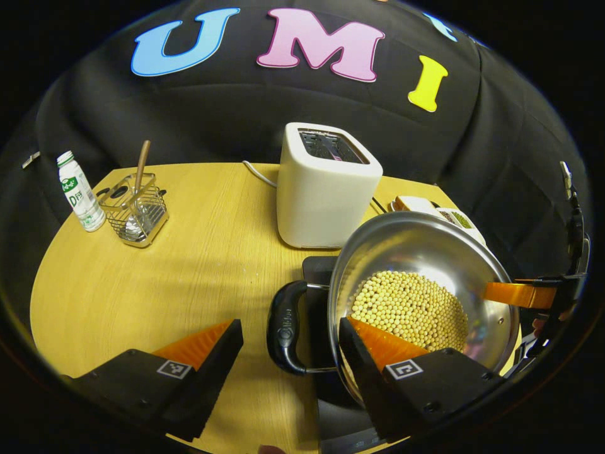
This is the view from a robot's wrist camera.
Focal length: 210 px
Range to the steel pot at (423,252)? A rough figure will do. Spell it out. twenty-five centimetres
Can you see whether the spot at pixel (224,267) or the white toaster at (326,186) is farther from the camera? the spot at pixel (224,267)
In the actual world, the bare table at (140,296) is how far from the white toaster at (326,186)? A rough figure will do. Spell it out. thirty-three centimetres
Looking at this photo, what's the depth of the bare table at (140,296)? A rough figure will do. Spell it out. twenty-two centimetres
